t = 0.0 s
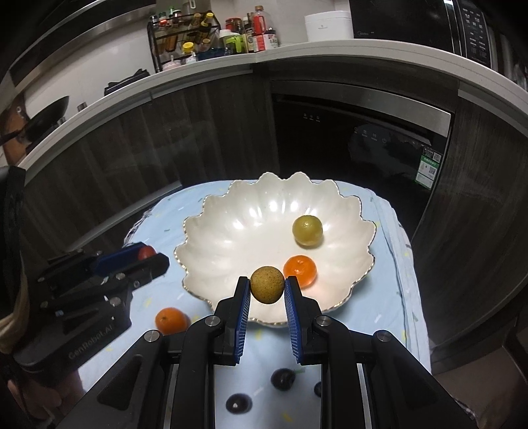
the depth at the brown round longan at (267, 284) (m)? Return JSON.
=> {"estimate_m": 0.111}
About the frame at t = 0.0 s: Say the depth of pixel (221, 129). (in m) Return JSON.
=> {"estimate_m": 0.649}
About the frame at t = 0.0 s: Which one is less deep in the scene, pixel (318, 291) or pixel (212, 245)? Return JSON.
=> {"estimate": "pixel (318, 291)"}
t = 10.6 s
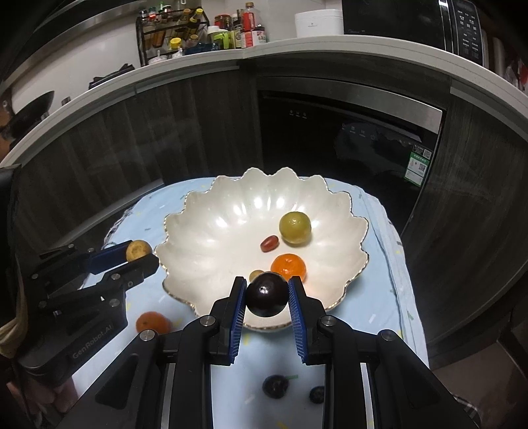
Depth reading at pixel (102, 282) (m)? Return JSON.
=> {"estimate_m": 0.097}
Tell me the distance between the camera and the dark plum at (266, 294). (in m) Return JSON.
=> {"estimate_m": 0.107}
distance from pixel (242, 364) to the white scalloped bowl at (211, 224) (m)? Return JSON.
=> {"estimate_m": 0.227}
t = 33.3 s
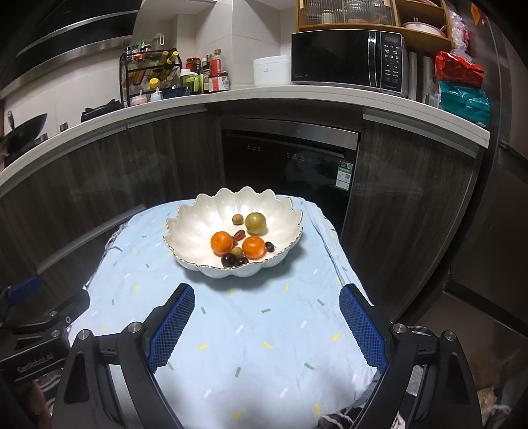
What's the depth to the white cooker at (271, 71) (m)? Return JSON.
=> {"estimate_m": 0.735}
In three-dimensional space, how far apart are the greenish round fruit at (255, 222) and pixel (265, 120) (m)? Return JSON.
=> {"estimate_m": 0.411}
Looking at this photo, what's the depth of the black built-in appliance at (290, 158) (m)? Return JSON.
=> {"estimate_m": 0.644}
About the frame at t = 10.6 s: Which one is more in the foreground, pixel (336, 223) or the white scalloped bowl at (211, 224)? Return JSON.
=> {"estimate": "pixel (336, 223)"}
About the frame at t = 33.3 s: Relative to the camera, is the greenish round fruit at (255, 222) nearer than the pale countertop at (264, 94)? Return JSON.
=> {"estimate": true}
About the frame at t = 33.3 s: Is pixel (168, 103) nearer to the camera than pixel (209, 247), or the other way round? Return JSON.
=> {"estimate": "pixel (209, 247)"}
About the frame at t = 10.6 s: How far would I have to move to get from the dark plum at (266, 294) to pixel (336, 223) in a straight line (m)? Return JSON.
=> {"estimate_m": 0.216}
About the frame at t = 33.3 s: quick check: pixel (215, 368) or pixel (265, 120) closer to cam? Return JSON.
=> {"estimate": "pixel (215, 368)"}
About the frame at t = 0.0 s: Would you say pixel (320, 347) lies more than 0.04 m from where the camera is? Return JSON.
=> {"estimate": true}
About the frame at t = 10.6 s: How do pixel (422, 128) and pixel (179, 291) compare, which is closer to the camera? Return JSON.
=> {"estimate": "pixel (179, 291)"}
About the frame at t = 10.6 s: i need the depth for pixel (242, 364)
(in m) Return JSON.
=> {"estimate_m": 0.192}
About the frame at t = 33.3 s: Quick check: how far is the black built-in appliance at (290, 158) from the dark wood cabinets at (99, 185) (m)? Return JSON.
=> {"estimate_m": 0.692}
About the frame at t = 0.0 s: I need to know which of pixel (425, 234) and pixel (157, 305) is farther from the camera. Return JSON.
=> {"estimate": "pixel (425, 234)"}
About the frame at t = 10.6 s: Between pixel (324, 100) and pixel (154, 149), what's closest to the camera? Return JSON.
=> {"estimate": "pixel (324, 100)"}
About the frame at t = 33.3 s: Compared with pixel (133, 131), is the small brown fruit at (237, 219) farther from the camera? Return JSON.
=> {"estimate": false}
